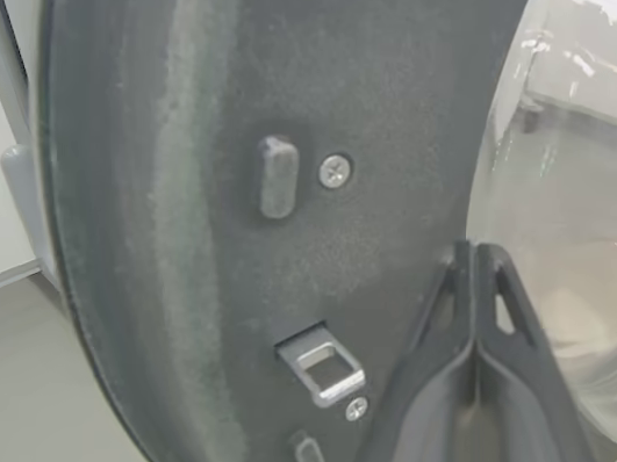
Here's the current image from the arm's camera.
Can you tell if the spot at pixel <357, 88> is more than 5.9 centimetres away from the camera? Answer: Yes
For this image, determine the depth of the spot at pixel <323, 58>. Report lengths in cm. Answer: 9.2 centimetres
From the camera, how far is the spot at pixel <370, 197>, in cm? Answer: 10.6 centimetres
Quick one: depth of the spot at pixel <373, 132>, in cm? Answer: 10.0 centimetres
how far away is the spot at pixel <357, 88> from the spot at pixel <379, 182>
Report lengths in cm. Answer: 1.8 centimetres
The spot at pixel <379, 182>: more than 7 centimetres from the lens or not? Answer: Yes
